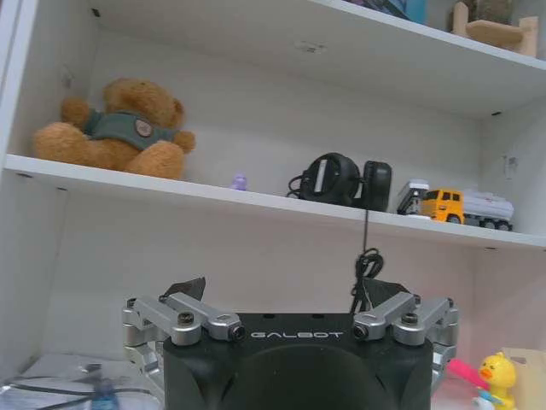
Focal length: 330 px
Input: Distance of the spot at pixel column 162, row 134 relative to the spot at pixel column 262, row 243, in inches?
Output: Roughly 12 inches.
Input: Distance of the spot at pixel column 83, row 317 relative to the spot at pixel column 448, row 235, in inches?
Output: Roughly 28 inches.
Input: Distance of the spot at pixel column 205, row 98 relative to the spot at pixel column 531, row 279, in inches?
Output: Roughly 31 inches.
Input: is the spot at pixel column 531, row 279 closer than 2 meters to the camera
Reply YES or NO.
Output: YES
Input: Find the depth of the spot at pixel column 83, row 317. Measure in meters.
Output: I'd say 0.64 meters.
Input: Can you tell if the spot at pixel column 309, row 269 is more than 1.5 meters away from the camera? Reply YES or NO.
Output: NO
